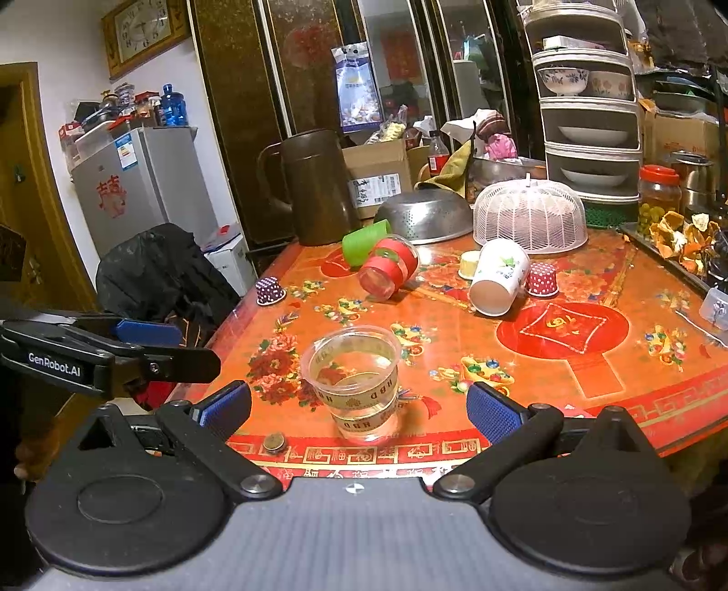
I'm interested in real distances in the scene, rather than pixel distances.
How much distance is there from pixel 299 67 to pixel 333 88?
0.172 metres

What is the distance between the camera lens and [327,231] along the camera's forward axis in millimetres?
753

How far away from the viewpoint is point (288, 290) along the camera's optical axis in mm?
573

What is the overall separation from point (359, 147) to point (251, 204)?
2.412 ft

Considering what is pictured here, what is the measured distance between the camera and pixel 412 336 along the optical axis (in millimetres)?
387

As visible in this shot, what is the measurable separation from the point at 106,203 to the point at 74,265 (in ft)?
1.188

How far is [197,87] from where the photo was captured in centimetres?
152.6

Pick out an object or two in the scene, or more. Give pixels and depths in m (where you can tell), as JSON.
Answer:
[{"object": "red dotted cupcake liner", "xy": [542, 280], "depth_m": 0.386}, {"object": "white paper cup", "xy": [498, 277], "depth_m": 0.352}, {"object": "red-banded clear cup", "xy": [389, 268]}, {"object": "green cup", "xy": [366, 242]}]

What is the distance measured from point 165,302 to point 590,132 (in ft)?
4.439

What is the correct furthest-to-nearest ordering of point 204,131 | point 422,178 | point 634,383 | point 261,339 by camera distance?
point 204,131, point 422,178, point 261,339, point 634,383

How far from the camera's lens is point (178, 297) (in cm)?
112.0

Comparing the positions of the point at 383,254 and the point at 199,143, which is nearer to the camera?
the point at 383,254

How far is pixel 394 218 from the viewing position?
68.0 cm

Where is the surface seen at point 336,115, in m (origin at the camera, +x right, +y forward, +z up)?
(-0.085, 1.169, 0.728)

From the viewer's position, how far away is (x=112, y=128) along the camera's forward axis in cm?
110.2

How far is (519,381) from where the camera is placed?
28.6cm

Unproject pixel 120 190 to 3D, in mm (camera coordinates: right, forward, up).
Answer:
(-1106, 1229, 522)
